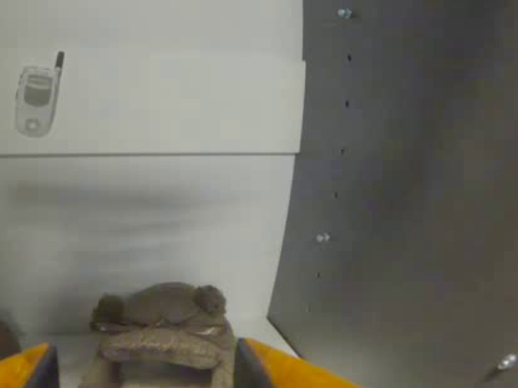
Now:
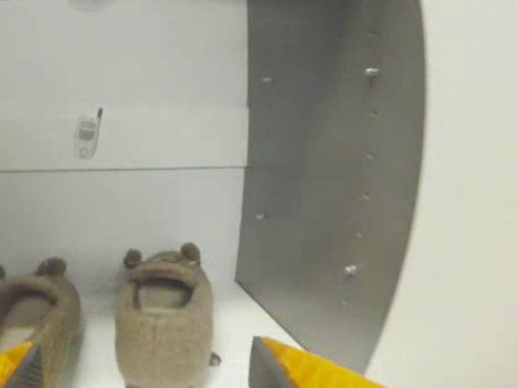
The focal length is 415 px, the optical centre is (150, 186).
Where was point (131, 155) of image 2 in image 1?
[110, 131]
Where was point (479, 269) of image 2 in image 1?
out of view
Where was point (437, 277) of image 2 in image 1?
out of view
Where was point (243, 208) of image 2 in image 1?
[288, 219]
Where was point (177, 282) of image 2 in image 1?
[188, 370]
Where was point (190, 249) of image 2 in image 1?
[209, 295]
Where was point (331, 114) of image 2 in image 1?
[492, 68]
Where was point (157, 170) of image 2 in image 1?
[154, 157]
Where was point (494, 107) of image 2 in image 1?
out of view
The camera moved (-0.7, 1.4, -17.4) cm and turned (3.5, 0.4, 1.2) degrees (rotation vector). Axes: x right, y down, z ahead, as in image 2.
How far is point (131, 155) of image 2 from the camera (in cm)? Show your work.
Same point in image 1: (110, 131)
Lens distortion: too large to triangulate
Depth by eye ~ 42.4 cm
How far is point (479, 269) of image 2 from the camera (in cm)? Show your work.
Same point in image 1: out of view, so can't triangulate
Depth by eye ~ 15.5 cm
